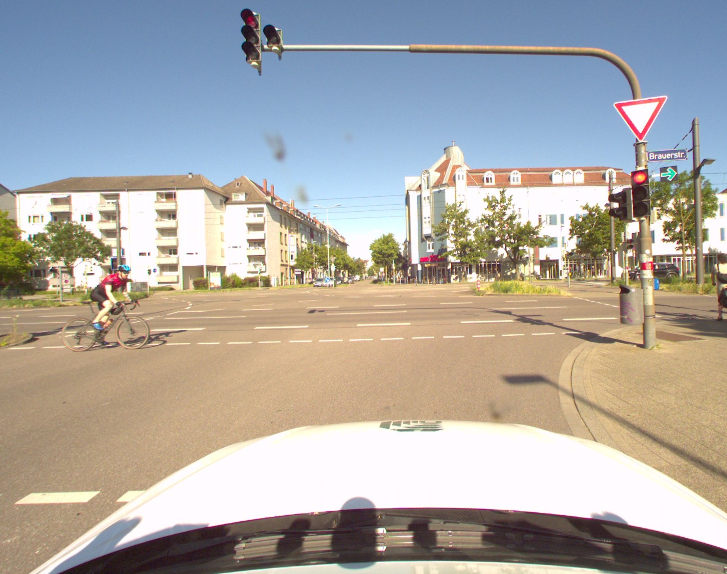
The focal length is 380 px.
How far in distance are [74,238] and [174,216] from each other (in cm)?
1590

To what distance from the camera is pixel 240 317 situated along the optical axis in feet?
47.6

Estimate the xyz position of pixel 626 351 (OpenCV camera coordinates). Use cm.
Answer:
(452, 110, 609)

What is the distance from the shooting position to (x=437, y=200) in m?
53.6

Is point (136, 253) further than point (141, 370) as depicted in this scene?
Yes

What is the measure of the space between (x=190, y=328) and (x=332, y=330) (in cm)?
465

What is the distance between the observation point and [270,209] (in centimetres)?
6701

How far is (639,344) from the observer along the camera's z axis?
6.53m

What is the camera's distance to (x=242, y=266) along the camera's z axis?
2581 inches

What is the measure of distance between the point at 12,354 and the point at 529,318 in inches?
487

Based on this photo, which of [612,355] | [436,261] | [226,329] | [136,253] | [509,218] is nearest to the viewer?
[612,355]

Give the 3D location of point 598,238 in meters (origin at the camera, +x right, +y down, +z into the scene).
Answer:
(25.90, -5.20, 39.08)

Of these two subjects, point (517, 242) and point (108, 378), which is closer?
point (108, 378)

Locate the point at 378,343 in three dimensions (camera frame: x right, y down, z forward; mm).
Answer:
(352, 1181, 8159)

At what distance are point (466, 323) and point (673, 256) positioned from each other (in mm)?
54152

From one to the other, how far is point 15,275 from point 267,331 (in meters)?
66.5

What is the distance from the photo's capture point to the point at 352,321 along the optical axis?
1184 centimetres

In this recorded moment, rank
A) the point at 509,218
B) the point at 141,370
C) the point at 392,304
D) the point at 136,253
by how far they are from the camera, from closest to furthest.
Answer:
1. the point at 141,370
2. the point at 392,304
3. the point at 509,218
4. the point at 136,253

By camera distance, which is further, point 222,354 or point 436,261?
point 436,261

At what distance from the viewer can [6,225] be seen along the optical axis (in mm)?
59830

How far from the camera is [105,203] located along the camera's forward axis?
61512 mm

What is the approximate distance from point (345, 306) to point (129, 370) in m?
11.3

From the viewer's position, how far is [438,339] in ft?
27.5
